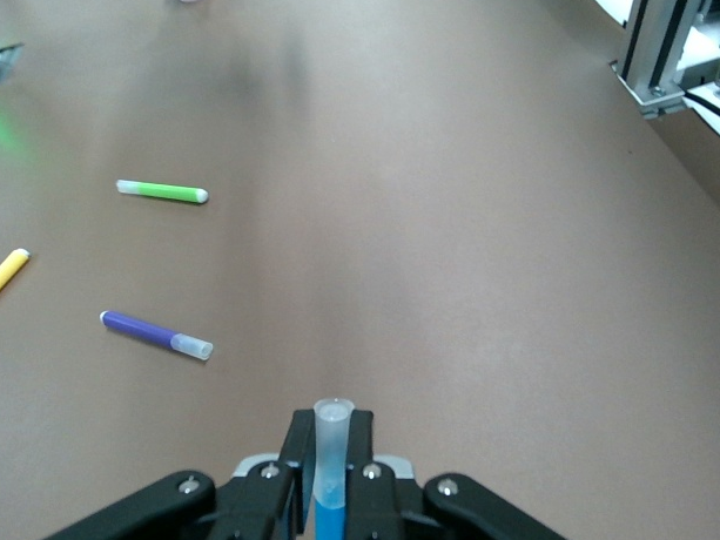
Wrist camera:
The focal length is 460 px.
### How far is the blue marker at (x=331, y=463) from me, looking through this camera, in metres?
0.155 metres

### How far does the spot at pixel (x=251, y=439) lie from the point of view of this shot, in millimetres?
348 millimetres

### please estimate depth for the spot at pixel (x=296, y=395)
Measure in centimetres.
35.9 centimetres

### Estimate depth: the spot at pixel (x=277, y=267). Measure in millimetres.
436 millimetres

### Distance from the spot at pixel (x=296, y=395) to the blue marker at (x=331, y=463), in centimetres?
21.1 centimetres

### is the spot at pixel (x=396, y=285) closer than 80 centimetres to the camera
Yes

